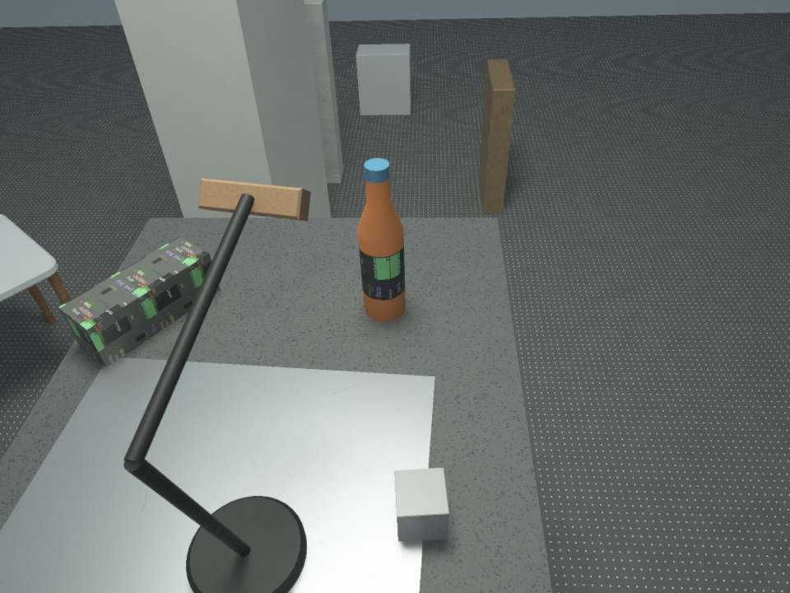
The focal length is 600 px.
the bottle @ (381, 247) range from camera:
75.6 centimetres.
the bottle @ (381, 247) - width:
5.8 centimetres.
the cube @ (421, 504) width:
4.9 centimetres.
